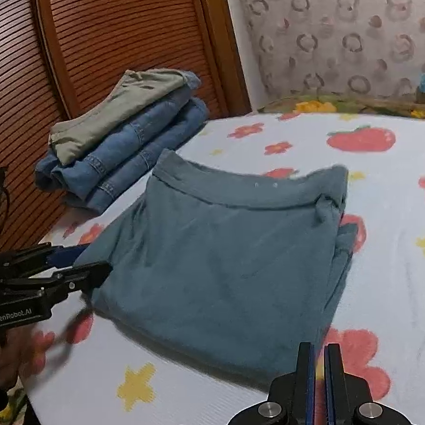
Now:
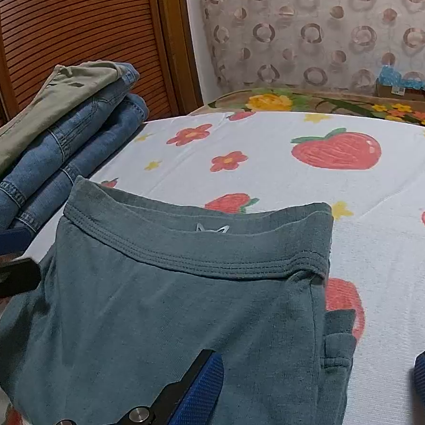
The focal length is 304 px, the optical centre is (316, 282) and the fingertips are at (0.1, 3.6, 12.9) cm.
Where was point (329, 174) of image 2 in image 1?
[353, 155]
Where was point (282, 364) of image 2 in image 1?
[307, 248]
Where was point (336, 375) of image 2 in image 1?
[341, 255]
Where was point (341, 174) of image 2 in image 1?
[362, 155]
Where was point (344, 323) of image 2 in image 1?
[350, 229]
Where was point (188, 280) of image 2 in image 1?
[247, 212]
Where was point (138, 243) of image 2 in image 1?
[211, 192]
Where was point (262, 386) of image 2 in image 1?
[292, 267]
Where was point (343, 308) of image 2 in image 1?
[351, 223]
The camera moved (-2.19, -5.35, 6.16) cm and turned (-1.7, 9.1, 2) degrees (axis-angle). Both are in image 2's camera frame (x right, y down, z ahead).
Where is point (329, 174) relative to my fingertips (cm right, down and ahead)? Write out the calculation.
Same point in image 1: (353, 155)
Lens distortion: too large to triangulate
Estimated depth ≈ 21.7 cm
Right of the camera ≈ 1.0 cm
Down from the camera ≈ -8.0 cm
From the fingertips = (right, down, depth) - fingertips = (1.0, -8.0, 21.7) - (0.1, 3.6, 12.9) = (0.9, -11.6, 8.8) cm
Between the fingers? no
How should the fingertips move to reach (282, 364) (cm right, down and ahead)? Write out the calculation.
Same point in image 1: (307, 248)
Lens distortion: small
With the camera's turn undone = (307, 248) rotated by (1.7, -9.1, -2) degrees = (257, 239)
Shift in y = 239 - 364 = -125 px
Pixels from centre = 239 - 282 = -43 px
Depth = (focal length · move down - pixels from centre · move ahead) / shift = (304 · (-5.35) - (-43) · 6.16) / (-125) = (-1626.4 - (-264.88)) / (-125) = -1361.52 / (-125) = 10.9 cm
Right of the camera ≈ -1.3 cm
Down from the camera ≈ 3.1 cm
From the fingertips = (right, down, depth) - fingertips = (-1.3, 3.1, 10.9) - (0.1, 3.6, 12.9) = (-1.4, -0.5, -2.0) cm
Between the fingers? maybe
